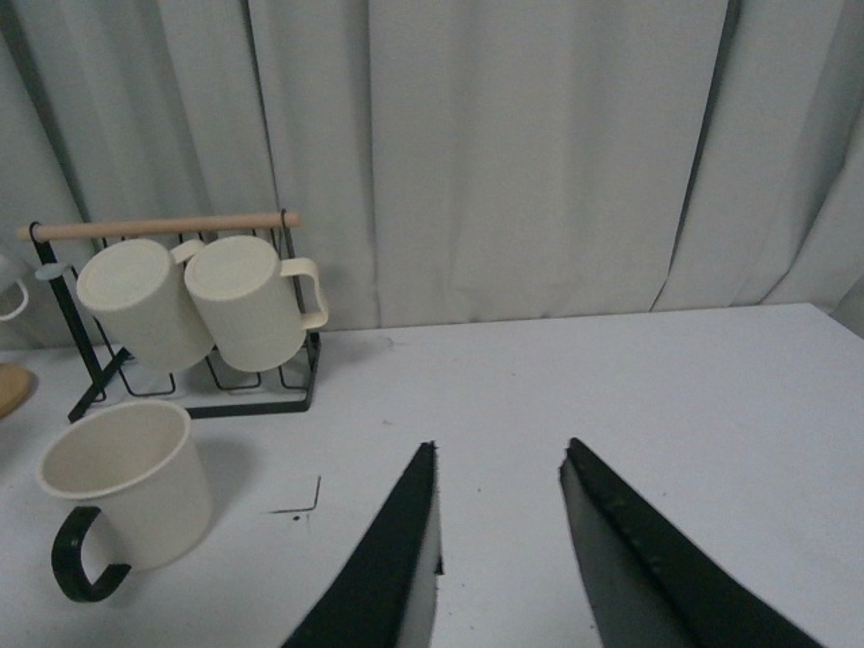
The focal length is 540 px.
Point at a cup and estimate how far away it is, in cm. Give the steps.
Position in the image: (124, 465)
Edge pixels: (99, 411), (142, 570)
Span in pixels = √((142 - 99)² + (570 - 411)²) = 165 px
True span ≈ 11.6 cm
Distance = focal length × true span / span in pixels = 540 × 11.6 / 165 = 38.0 cm
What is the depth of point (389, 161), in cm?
51.8
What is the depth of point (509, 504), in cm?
42.0
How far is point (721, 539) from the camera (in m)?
0.39
